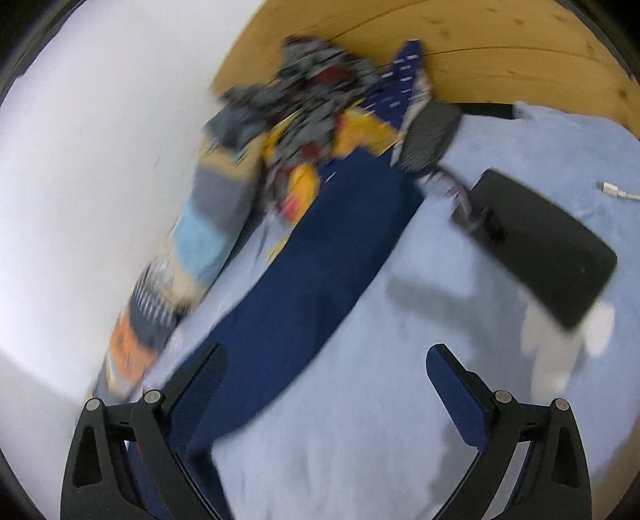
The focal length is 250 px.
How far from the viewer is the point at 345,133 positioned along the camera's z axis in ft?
0.907

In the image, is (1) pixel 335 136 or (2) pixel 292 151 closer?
(1) pixel 335 136

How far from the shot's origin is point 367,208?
0.874 feet

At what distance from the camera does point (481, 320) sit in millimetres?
169

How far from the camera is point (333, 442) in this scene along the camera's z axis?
0.610 feet

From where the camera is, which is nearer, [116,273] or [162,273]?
[162,273]

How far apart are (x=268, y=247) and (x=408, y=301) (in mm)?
311

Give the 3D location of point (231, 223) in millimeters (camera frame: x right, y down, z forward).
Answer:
(-183, -95, 449)

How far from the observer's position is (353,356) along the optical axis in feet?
0.755

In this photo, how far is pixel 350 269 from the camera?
0.890 feet

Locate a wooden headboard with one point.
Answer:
(480,52)

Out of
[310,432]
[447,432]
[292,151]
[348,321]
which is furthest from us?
[292,151]

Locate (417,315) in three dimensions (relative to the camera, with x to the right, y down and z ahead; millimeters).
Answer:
(83, 40, 213)

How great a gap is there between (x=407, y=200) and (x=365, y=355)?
0.173 metres

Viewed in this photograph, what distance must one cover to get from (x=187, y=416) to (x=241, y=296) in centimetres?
37.8

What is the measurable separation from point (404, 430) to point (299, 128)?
1.300ft

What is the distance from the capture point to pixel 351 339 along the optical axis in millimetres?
243

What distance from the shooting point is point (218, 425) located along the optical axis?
0.267 meters
